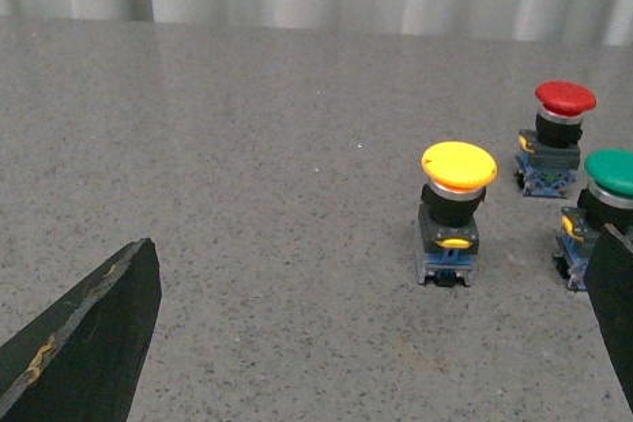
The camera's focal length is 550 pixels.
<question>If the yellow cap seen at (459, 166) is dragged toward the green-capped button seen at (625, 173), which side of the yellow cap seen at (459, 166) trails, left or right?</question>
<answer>Left</answer>
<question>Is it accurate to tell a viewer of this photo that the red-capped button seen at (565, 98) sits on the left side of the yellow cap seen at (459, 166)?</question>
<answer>No</answer>
